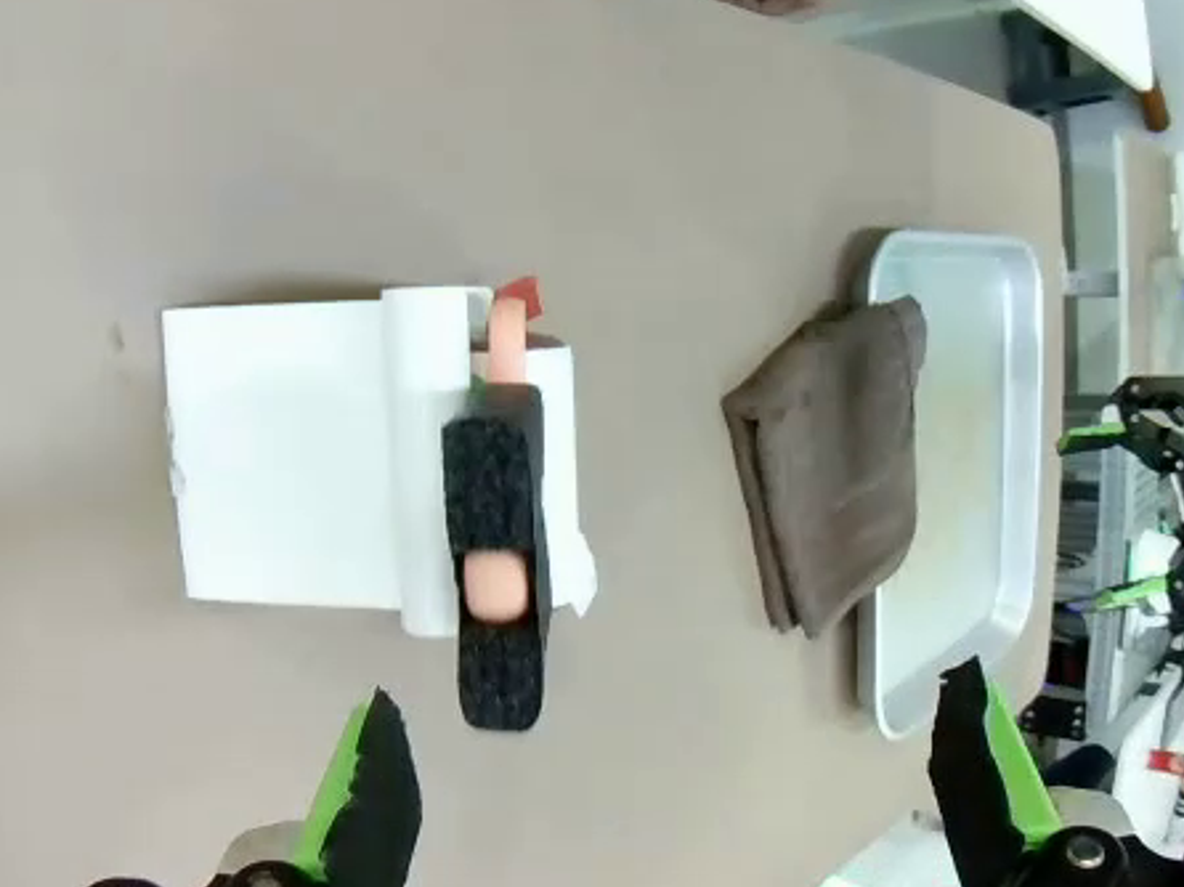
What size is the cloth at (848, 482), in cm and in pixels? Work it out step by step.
Physical size ≈ 17.3 cm
Edge pixels: (814, 319), (871, 587)
Size in the image = √((871 - 814)² + (587 - 319)²) = 274 px
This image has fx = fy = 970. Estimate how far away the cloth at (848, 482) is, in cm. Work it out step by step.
Depth = focal length · physical size / size in the image = 970 · 17.3 / 274 = 61.2 cm
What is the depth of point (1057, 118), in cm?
313.3
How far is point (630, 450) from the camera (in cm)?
47.6
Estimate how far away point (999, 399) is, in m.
0.786
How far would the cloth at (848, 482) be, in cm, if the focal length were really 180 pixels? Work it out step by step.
Depth = focal length · physical size / size in the image = 180 · 17.3 / 274 = 11.4 cm
